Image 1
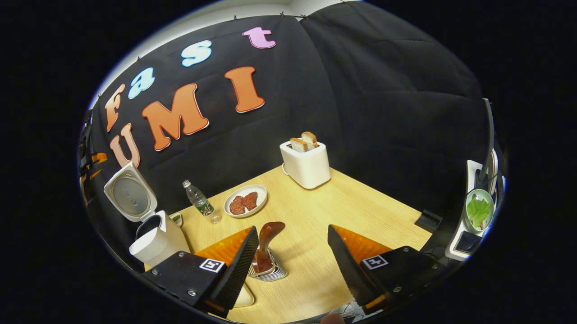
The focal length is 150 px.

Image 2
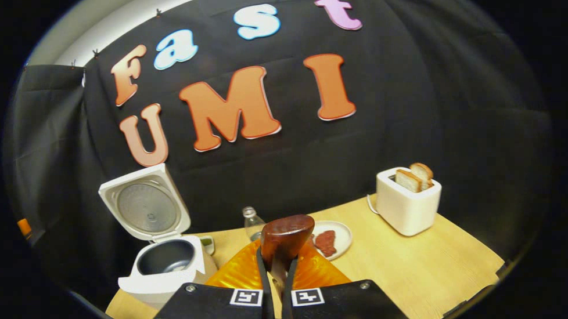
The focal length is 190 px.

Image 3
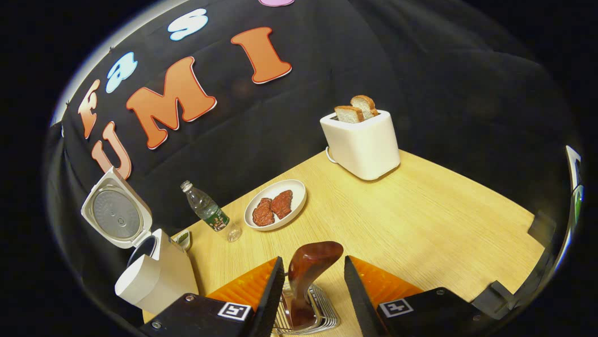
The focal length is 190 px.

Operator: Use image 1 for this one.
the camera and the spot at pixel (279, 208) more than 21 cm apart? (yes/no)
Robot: yes
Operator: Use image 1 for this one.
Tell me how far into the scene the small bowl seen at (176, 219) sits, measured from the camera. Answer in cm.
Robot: 53.0 cm or so.
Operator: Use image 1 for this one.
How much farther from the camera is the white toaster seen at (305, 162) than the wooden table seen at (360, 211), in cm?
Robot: Roughly 11.4 cm.
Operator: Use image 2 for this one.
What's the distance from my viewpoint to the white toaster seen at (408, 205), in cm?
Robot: The camera is 38.1 cm from the white toaster seen at (408, 205).
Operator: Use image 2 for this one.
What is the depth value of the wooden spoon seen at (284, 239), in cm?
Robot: 9.8 cm or so.
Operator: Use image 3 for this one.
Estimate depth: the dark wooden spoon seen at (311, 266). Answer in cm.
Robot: Roughly 9.7 cm.
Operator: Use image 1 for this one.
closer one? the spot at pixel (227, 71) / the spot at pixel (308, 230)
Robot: That would be the spot at pixel (308, 230).
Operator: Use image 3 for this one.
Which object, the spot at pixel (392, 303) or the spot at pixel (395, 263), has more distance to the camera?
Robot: the spot at pixel (395, 263)
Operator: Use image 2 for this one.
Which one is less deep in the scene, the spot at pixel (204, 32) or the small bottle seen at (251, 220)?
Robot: The nearer one is the small bottle seen at (251, 220).
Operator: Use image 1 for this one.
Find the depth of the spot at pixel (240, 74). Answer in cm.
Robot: 61.4 cm from the camera.
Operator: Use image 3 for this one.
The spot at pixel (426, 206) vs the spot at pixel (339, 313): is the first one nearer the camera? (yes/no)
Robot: no
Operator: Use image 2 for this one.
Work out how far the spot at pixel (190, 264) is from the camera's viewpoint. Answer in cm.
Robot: Depth: 31.5 cm.
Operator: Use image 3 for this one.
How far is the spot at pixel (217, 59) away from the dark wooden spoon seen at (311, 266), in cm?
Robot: Estimated: 79.3 cm.
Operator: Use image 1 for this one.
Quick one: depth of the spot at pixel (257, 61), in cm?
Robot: Roughly 61.9 cm.
